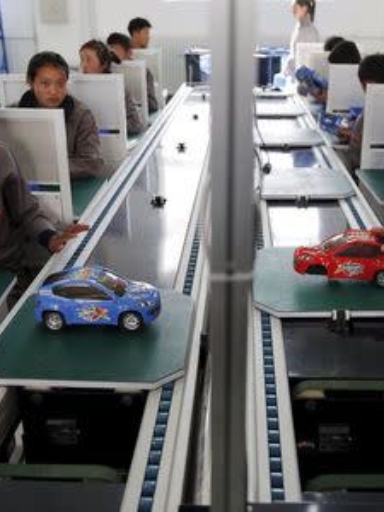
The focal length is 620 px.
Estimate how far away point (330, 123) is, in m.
4.11
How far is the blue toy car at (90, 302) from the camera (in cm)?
143.4
